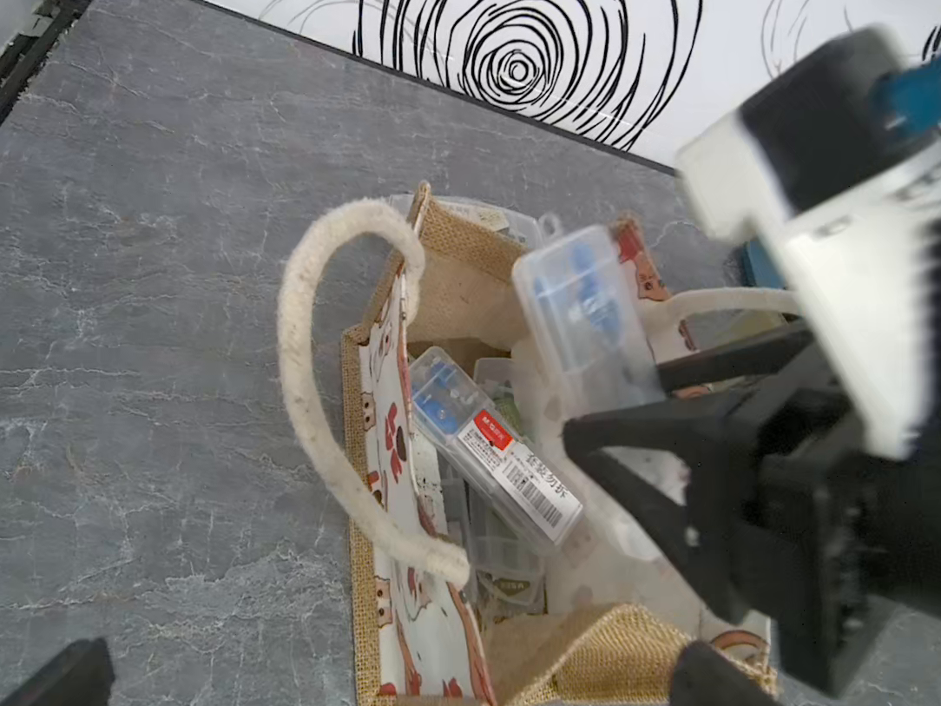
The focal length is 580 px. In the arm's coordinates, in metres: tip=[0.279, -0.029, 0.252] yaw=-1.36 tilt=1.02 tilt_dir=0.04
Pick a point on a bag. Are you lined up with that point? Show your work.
Bag: at (450, 254)
Where the gripper would land if lowered vertically: (266, 684)
Offset right in the picture ≈ 0.065 m
Offset up in the picture ≈ 0.179 m
Picture right, in the arm's axes = (cos(yaw), sin(yaw)) = (cos(-1.36), sin(-1.36)) = (0.209, -0.978)
Picture up, in the arm's axes = (-sin(yaw), cos(yaw)) = (0.978, 0.209)
Move = offset right × picture right + offset up × picture up = 0.065 × (0.209, -0.978) + 0.179 × (0.978, 0.209) = (0.189, -0.026) m
Target = tip + move = (0.279, -0.029) + (0.189, -0.026) = (0.468, -0.055) m
Distance to move = √(0.189² + (-0.026)²) = 0.191 m
Lined up (within 0.02 m)? 0.191 ≥ 0.02, so no
